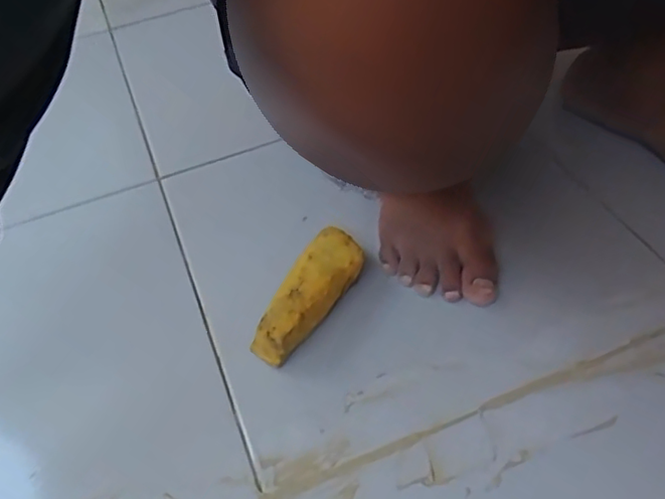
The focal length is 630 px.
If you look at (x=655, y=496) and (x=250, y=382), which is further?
(x=250, y=382)

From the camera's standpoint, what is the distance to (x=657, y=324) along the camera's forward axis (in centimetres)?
51.4

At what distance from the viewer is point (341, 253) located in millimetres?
539

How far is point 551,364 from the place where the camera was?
49.5cm

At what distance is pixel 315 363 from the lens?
1.702 feet

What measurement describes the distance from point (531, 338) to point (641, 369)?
0.085m

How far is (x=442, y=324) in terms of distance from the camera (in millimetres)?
534

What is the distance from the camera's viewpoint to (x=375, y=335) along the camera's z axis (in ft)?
1.745

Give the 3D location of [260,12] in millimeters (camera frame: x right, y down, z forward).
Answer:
(-30, -97, 257)

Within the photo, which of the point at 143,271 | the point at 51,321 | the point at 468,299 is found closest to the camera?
the point at 468,299

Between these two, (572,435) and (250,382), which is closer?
(572,435)

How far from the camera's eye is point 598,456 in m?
0.446

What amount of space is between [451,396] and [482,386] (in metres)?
0.026

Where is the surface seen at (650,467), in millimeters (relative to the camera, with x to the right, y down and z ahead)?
(224, 153, 438)

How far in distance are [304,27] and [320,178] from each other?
1.360ft

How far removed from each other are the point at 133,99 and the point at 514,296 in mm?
441

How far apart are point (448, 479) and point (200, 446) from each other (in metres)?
0.188

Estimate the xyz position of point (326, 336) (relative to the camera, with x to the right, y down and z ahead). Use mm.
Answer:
(-5, 74, 533)

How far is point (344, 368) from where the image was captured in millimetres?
513

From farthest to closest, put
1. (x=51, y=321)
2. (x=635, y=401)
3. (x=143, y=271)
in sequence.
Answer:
(x=143, y=271), (x=51, y=321), (x=635, y=401)

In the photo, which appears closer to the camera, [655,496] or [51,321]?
[655,496]

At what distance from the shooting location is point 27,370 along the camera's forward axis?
0.613 meters

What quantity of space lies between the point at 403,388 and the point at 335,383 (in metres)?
0.055
